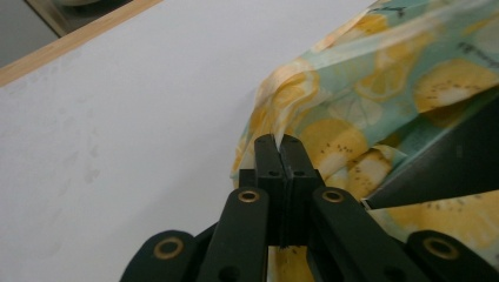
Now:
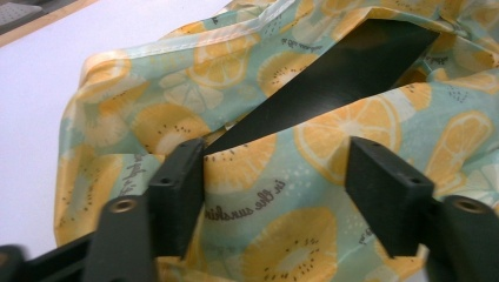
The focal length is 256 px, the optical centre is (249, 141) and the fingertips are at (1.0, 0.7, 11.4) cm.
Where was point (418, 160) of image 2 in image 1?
out of view
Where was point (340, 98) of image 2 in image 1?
out of view
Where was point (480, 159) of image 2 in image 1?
out of view
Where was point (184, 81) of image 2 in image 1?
[348, 93]
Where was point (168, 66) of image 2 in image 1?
[351, 76]
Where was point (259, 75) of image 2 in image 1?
[417, 87]
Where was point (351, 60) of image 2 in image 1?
out of view
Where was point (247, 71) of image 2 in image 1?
[408, 80]
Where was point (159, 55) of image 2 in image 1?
[342, 63]
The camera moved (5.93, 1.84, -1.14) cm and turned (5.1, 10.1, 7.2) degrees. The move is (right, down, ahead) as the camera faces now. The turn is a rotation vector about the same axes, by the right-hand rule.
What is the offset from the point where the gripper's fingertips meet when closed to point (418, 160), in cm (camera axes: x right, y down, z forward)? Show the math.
In image 1: out of view, so can't triangulate
Depth ≈ 10.5 cm
Right of the camera = (x - centre x) · depth / focal length = (418 - 249) · 10.5 / 256 = 6.9 cm
Down from the camera = (y - centre y) · depth / focal length = (160 - 141) · 10.5 / 256 = 0.8 cm
From the fingertips = (right, down, depth) - fingertips = (6.9, 0.8, 10.5) - (1.0, 0.7, 11.4) = (5.9, 0.1, -0.9) cm
Between the fingers? no
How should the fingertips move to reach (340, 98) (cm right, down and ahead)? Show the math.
In image 1: out of view, so can't triangulate
Depth ≈ 15.2 cm
Right of the camera = (x - centre x) · depth / focal length = (340 - 249) · 15.2 / 256 = 5.4 cm
Down from the camera = (y - centre y) · depth / focal length = (98 - 141) · 15.2 / 256 = -2.6 cm
From the fingertips = (right, down, depth) - fingertips = (5.4, -2.6, 15.2) - (1.0, 0.7, 11.4) = (4.4, -3.3, 3.8) cm
Between the fingers? no
